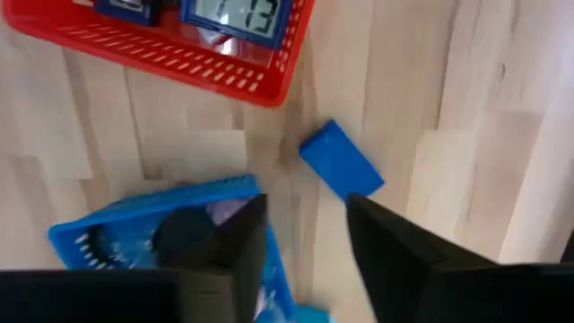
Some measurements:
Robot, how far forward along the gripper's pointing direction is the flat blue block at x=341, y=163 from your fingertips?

Around 11.1 centimeters to go.

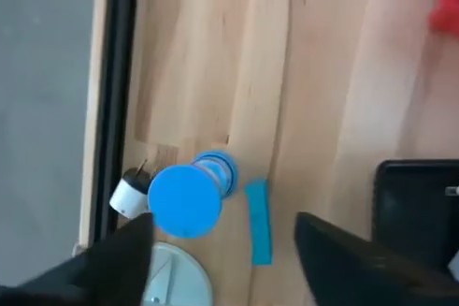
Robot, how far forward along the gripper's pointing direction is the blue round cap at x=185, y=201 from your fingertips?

Around 6.3 centimeters to go.

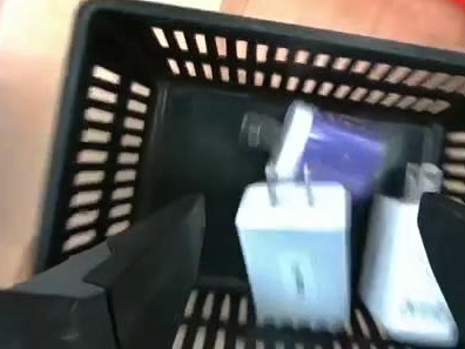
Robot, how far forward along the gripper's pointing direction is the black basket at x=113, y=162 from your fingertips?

Around 3.0 centimeters to go.

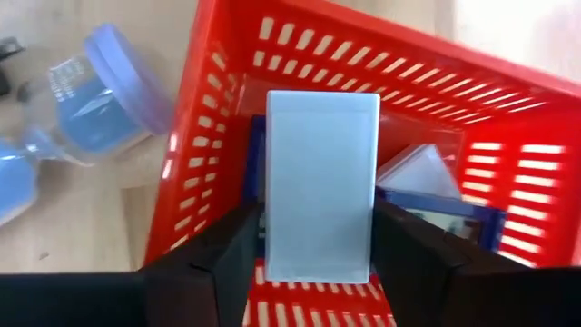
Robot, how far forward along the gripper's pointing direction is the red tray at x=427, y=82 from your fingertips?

Around 2.6 centimeters to go.

